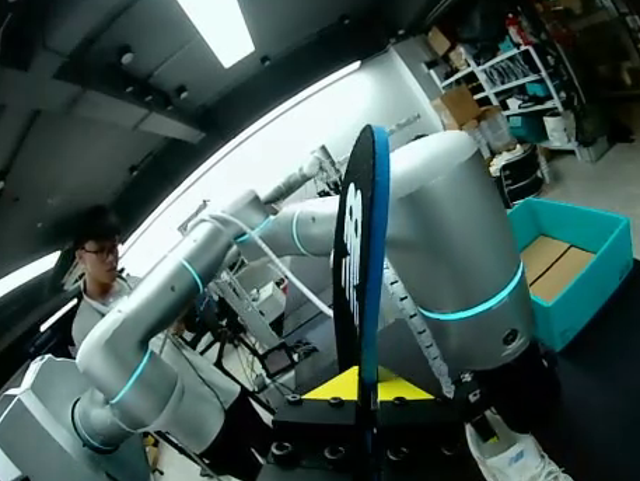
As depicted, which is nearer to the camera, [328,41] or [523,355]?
[523,355]

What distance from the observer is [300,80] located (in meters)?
4.365

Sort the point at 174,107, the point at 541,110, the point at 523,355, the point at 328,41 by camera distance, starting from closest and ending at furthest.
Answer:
the point at 523,355 < the point at 541,110 < the point at 174,107 < the point at 328,41

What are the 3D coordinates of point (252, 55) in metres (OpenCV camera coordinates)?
(-1.114, -2.749, 3.716)

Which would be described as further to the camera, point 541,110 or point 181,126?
point 181,126

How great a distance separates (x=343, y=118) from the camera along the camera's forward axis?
4499mm

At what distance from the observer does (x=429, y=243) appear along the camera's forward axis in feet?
0.592

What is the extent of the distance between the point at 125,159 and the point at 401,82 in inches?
185.18

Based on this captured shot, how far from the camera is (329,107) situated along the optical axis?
14.688 ft

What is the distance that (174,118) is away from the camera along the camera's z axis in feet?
10.804

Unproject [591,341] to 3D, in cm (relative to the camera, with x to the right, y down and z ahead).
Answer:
(51.0, 18.9, 35.6)

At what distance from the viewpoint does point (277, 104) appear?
14.599 feet

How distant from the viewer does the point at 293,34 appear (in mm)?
3721

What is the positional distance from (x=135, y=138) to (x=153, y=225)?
5.616 feet

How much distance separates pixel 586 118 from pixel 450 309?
130.01 inches

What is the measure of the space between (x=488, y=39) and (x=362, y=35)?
2431 mm

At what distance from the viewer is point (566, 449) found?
0.243m
